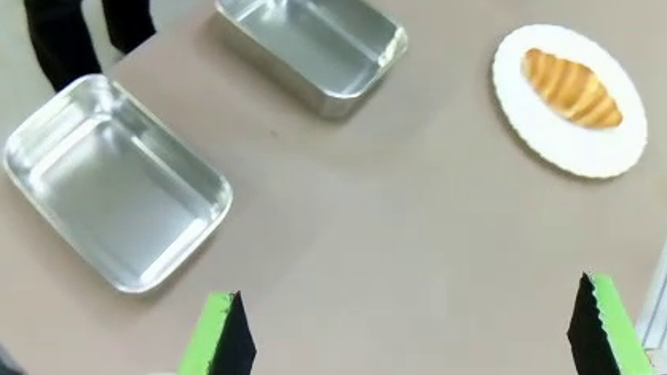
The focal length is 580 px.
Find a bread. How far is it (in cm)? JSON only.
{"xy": [573, 88], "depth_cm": 68.0}
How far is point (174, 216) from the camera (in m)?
0.489
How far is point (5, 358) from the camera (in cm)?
103.1
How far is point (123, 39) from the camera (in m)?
1.440
